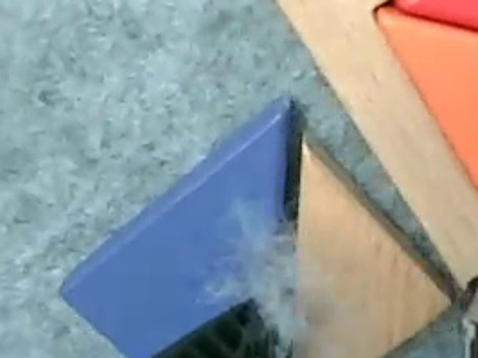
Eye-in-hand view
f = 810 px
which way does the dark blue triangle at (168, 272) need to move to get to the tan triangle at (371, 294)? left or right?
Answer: Right.
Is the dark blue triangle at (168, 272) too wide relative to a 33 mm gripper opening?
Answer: No.
